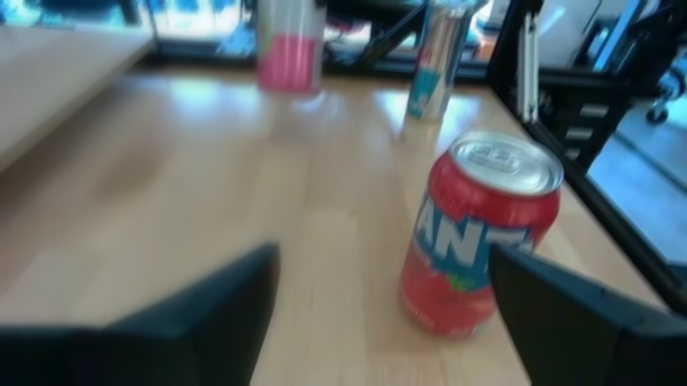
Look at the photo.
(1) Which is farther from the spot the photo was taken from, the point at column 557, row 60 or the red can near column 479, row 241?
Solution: the point at column 557, row 60
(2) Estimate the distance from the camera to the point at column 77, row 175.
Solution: 316 mm
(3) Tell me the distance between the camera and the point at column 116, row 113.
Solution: 401 mm
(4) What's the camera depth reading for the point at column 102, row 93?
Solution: 433 mm
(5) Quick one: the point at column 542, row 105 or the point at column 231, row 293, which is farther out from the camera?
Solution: the point at column 542, row 105
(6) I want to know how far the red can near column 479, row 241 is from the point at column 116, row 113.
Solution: 424 mm
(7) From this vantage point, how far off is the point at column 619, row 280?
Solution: 279 mm
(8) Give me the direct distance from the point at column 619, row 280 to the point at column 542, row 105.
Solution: 398 mm
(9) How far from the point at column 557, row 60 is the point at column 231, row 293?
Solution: 3713 mm
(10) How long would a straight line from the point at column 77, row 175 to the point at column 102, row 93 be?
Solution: 172 mm
